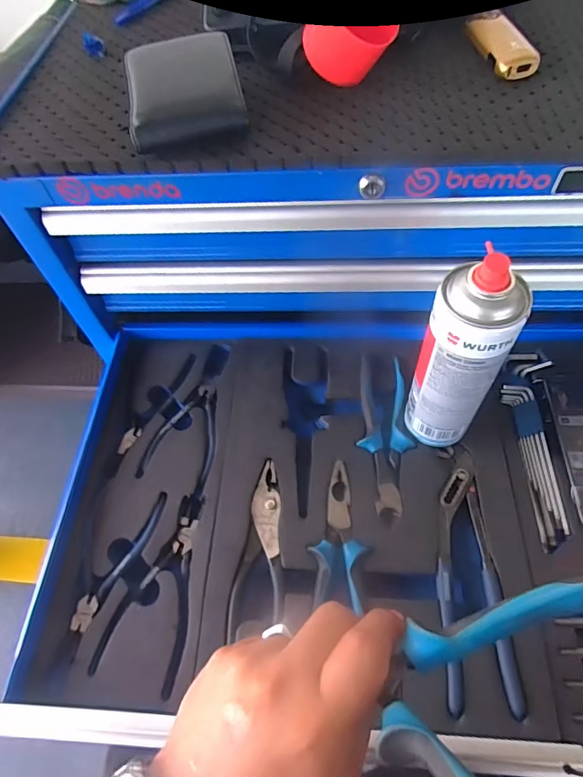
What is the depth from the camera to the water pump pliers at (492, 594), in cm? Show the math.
Edge pixels: (460, 447), (516, 720)
Physical size across the line of sight ≈ 25.4 cm
Size in pixels = sqrt((516 - 460)^2 + (720 - 447)^2) = 279 px
Focal length ≈ 460 px
Depth = focal length * physical size / size in pixels = 460 * 25.4 / 279 = 41.9 cm
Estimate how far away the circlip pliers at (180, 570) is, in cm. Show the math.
Edge pixels: (196, 518), (89, 675)
Physical size across the line of sight ≈ 17.7 cm
Size in pixels = sqrt((196 - 89)^2 + (675 - 518)^2) = 190 px
Depth = focal length * physical size / size in pixels = 460 * 17.7 / 190 = 42.9 cm
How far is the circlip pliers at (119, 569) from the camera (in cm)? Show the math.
Edge pixels: (167, 495), (70, 632)
Physical size across the line of sight ≈ 16.3 cm
Size in pixels = sqrt((167 - 70)^2 + (632 - 495)^2) = 168 px
Depth = focal length * physical size / size in pixels = 460 * 16.3 / 168 = 44.6 cm
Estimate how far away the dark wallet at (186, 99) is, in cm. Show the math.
Edge pixels: (128, 103), (238, 76)
Physical size across the line of sight ≈ 9.0 cm
Size in pixels = sqrt((238 - 128)^2 + (103 - 76)^2) = 113 px
Depth = focal length * physical size / size in pixels = 460 * 9.0 / 113 = 36.6 cm
